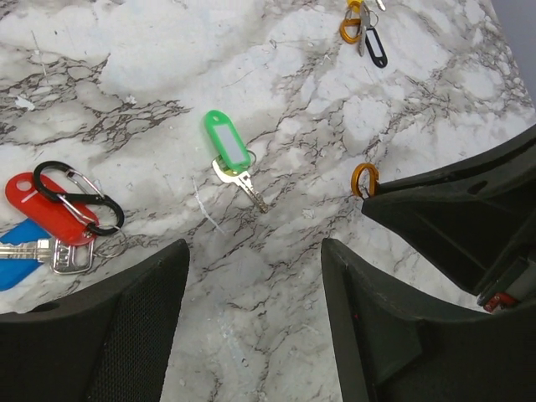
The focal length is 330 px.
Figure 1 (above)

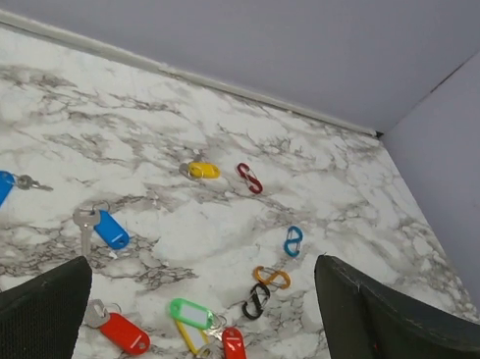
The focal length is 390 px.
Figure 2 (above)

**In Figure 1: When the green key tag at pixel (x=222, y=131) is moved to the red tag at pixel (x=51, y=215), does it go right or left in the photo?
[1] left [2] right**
1

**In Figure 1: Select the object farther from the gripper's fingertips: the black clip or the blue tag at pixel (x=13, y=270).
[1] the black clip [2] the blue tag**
2

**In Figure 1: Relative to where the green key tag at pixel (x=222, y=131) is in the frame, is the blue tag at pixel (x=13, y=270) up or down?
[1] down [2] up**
1

